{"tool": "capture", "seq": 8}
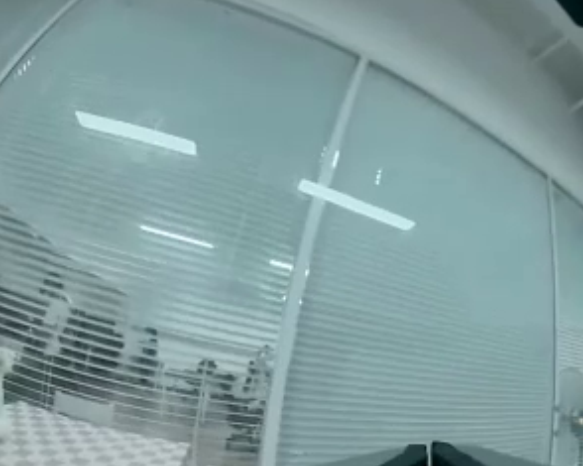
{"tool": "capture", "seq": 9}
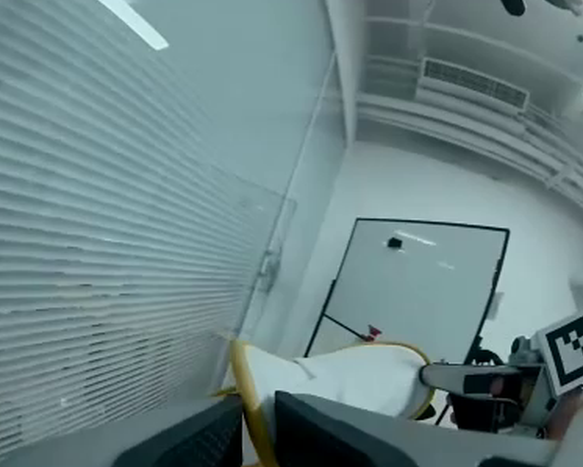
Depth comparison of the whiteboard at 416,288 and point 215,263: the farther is the whiteboard at 416,288.
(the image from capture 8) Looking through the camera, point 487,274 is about 89.8 centimeters away.
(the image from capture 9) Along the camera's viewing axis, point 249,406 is 8.4 centimeters out.
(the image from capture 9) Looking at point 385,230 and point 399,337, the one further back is point 385,230.
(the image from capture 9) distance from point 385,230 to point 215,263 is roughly 143.5 centimeters
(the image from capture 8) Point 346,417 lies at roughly 67.4 centimeters from the camera.
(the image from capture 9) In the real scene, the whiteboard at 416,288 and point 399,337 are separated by 33.0 centimeters, point to point.
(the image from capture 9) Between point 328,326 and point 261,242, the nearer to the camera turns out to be point 261,242.
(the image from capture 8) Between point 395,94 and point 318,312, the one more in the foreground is point 318,312.
